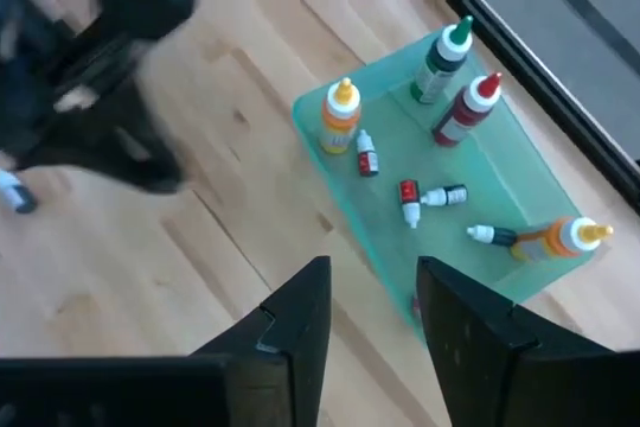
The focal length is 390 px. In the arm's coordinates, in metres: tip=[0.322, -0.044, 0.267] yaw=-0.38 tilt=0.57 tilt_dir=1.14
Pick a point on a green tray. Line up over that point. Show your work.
Green tray: at (519, 199)
Spot straight below the gripper: (346, 289)
Error right in the image ≈ 0.188 m
Error up in the image ≈ 0.095 m
Image right, in the arm's axes = (cos(yaw), sin(yaw)) = (cos(-0.38), sin(-0.38)) = (0.929, -0.371)
Image up, in the arm's axes = (-sin(yaw), cos(yaw)) = (0.371, 0.929)
Move = error right * image right + error up * image up = 0.188 * (0.929, -0.371) + 0.095 * (0.371, 0.929) = (0.210, 0.019) m
Target = tip + move = (0.322, -0.044) + (0.210, 0.019) = (0.532, -0.025) m
Distance to move = sqrt(0.210^2 + 0.019^2) = 0.211 m
Lined up to begin with (within 0.02 m)? 0.211 >= 0.02, so no
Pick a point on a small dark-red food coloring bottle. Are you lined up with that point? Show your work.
Small dark-red food coloring bottle: at (478, 96)
Spot straight below the gripper: (346, 289)
Error right in the image ≈ 0.109 m
Error up in the image ≈ 0.160 m
Image right, in the arm's axes = (cos(yaw), sin(yaw)) = (cos(-0.38), sin(-0.38)) = (0.929, -0.371)
Image up, in the arm's axes = (-sin(yaw), cos(yaw)) = (0.371, 0.929)
Move = error right * image right + error up * image up = 0.109 * (0.929, -0.371) + 0.160 * (0.371, 0.929) = (0.161, 0.108) m
Target = tip + move = (0.322, -0.044) + (0.161, 0.108) = (0.483, 0.064) m
Distance to move = sqrt(0.161^2 + 0.108^2) = 0.194 m
Lined up (within 0.02 m)? 0.194 >= 0.02, so no
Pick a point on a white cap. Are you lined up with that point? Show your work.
White cap: at (364, 138)
Spot straight below the gripper: (346, 289)
Error right in the image ≈ 0.018 m
Error up in the image ≈ 0.152 m
Image right, in the arm's axes = (cos(yaw), sin(yaw)) = (cos(-0.38), sin(-0.38)) = (0.929, -0.371)
Image up, in the arm's axes = (-sin(yaw), cos(yaw)) = (0.371, 0.929)
Move = error right * image right + error up * image up = 0.018 * (0.929, -0.371) + 0.152 * (0.371, 0.929) = (0.073, 0.135) m
Target = tip + move = (0.322, -0.044) + (0.073, 0.135) = (0.395, 0.091) m
Distance to move = sqrt(0.073^2 + 0.135^2) = 0.153 m
Lined up (within 0.02 m)? 0.153 >= 0.02, so no
